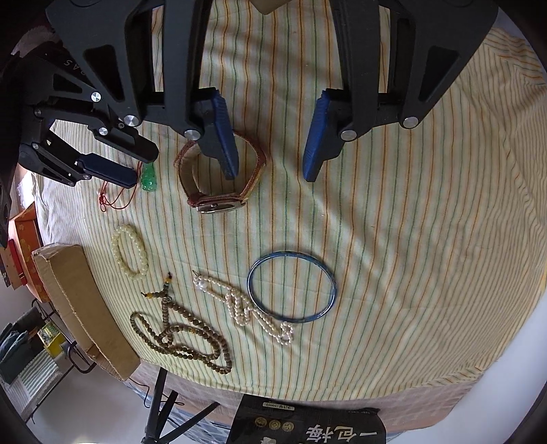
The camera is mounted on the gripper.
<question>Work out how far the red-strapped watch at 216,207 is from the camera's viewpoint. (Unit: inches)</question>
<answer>~5.0 in</answer>
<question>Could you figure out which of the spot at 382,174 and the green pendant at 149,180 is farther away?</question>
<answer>the green pendant at 149,180</answer>
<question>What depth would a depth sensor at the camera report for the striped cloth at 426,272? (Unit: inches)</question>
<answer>~5.1 in</answer>
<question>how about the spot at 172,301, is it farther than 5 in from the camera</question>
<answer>yes</answer>
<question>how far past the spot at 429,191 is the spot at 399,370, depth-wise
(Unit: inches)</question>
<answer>~2.2 in</answer>
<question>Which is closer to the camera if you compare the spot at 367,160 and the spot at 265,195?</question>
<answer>the spot at 367,160</answer>
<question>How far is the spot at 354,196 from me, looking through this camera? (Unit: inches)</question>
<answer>~5.0 in</answer>
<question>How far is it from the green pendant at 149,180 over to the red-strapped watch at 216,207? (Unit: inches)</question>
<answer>~3.1 in</answer>
